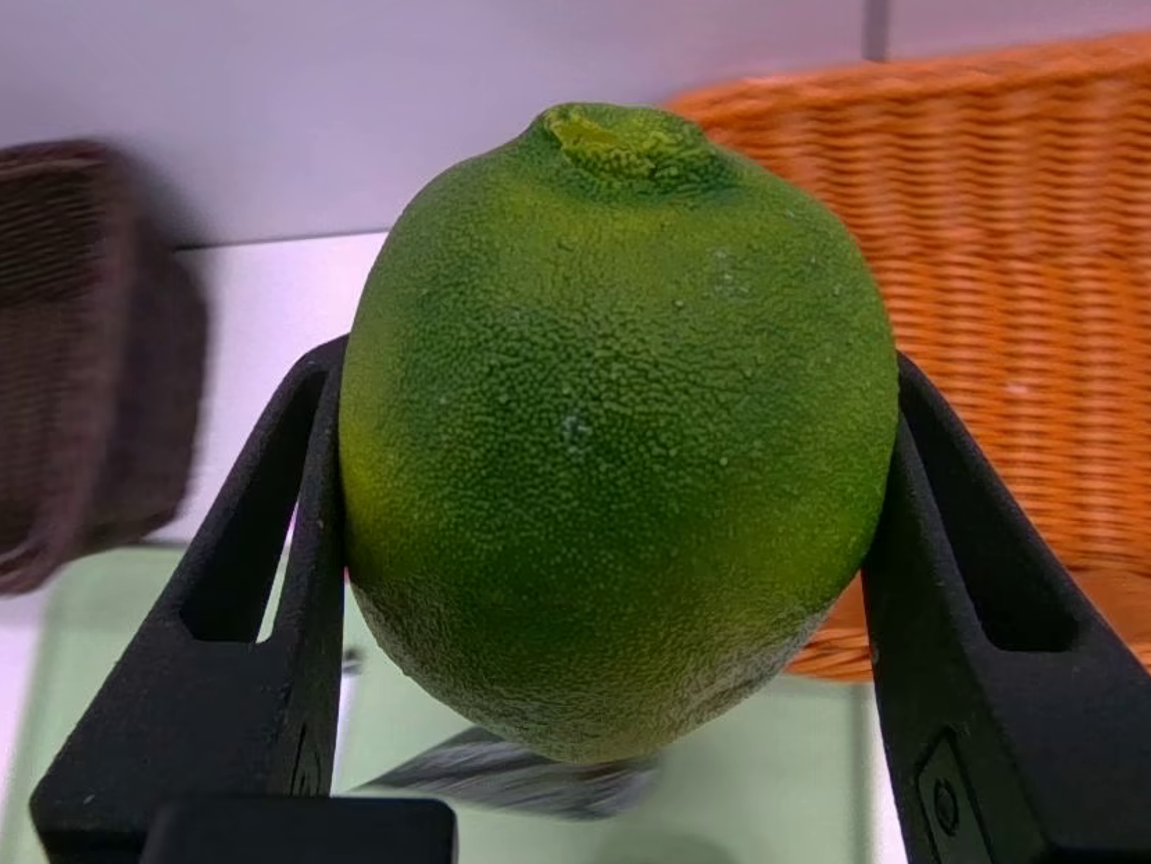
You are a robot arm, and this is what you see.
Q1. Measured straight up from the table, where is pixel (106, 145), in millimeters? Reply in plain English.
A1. Relative to the table, the height of pixel (106, 145) is 103 mm.

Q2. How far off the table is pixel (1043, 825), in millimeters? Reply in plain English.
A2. Relative to the table, the height of pixel (1043, 825) is 284 mm.

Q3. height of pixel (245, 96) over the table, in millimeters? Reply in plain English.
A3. Measured up from the table, pixel (245, 96) is at 118 mm.

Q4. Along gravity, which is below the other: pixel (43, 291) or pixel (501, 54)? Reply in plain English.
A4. Of pixel (43, 291) and pixel (501, 54), pixel (43, 291) is lower.

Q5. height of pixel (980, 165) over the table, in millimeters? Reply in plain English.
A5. Measured up from the table, pixel (980, 165) is at 55 mm.

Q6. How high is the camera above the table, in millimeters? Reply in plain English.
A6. The camera is 366 mm above the table.

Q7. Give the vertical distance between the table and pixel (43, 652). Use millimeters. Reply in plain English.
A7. Pixel (43, 652) is 0 mm above the table.

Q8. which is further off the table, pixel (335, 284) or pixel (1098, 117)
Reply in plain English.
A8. The one that's higher is pixel (1098, 117).

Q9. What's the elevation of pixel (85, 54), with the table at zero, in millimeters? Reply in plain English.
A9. Measured up from the table, pixel (85, 54) is at 155 mm.

